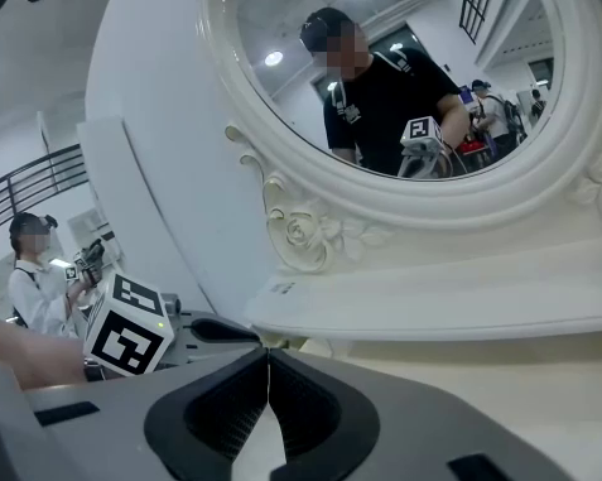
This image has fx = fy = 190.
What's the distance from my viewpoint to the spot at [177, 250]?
roughly 83.3cm
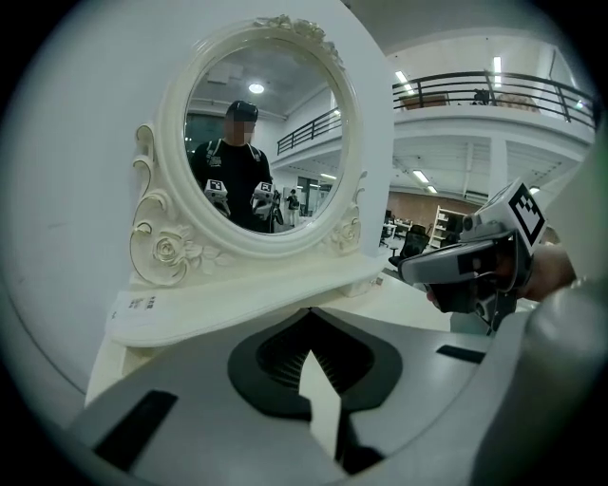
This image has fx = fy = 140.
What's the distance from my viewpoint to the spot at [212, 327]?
roughly 18.6cm
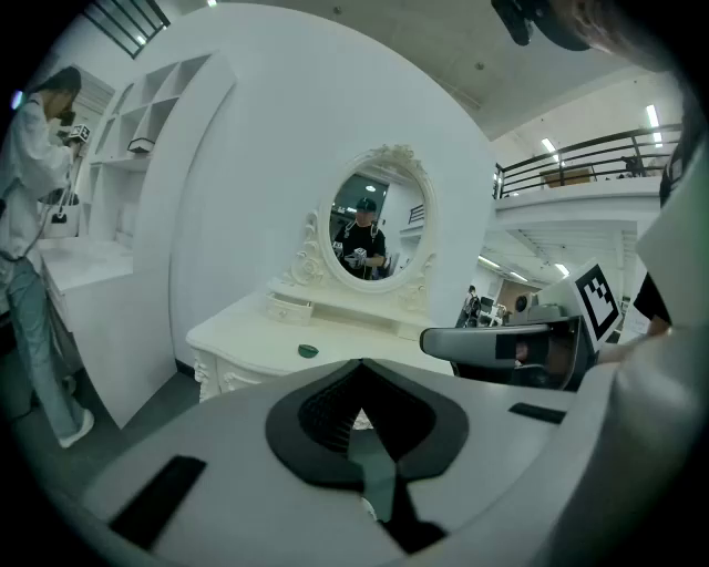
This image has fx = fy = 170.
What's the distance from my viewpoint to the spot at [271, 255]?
roughly 71.1cm
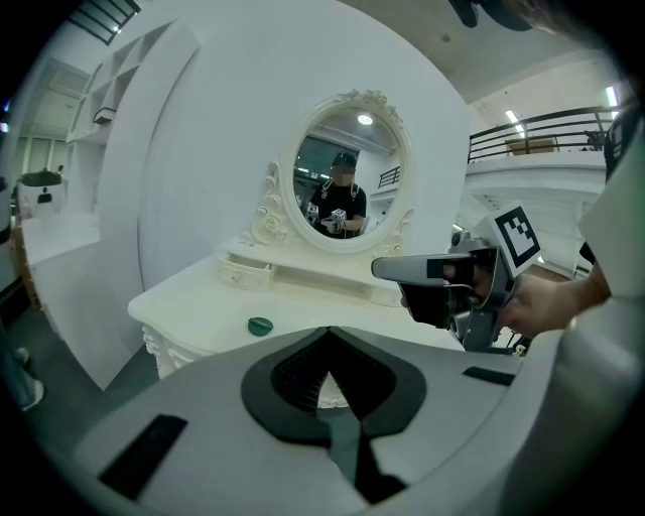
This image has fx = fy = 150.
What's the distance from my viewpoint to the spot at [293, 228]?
roughly 58.3cm
